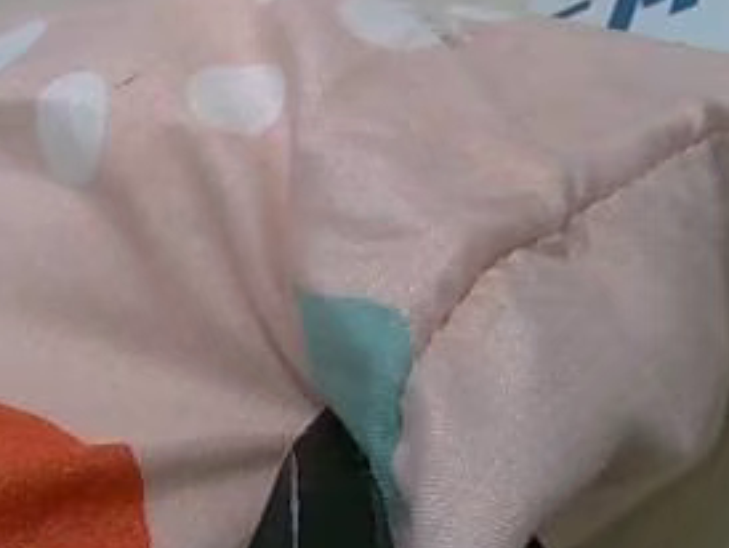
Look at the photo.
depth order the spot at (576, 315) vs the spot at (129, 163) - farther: The spot at (129, 163).
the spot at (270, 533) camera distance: 84 millimetres.
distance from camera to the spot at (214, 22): 149 millimetres.
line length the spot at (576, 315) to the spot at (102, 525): 49 millimetres.
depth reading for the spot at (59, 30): 156 millimetres.
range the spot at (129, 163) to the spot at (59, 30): 38 millimetres.
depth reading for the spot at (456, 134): 115 millimetres.
